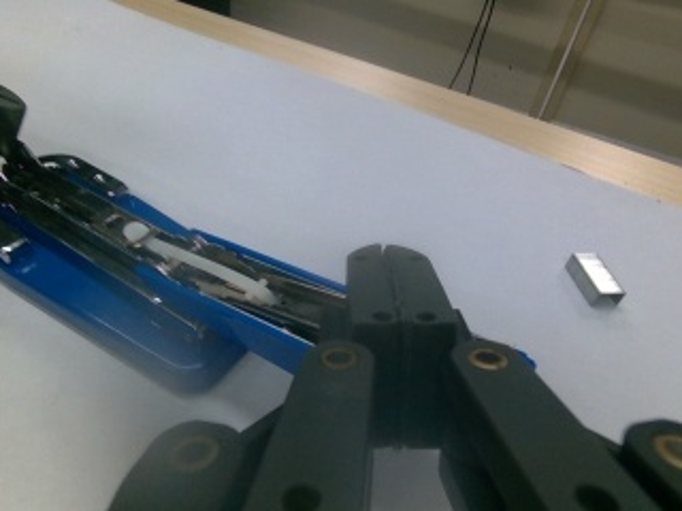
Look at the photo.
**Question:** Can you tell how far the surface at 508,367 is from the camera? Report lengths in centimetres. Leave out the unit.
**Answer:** 6.5

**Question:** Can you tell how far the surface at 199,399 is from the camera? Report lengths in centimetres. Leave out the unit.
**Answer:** 14.5

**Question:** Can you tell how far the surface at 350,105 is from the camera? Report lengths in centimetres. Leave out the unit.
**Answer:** 30.1

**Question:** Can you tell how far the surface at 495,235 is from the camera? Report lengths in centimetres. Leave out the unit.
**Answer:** 21.8

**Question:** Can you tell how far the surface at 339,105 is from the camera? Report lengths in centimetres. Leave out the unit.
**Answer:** 30.0

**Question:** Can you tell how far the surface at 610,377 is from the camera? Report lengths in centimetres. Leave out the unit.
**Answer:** 16.5

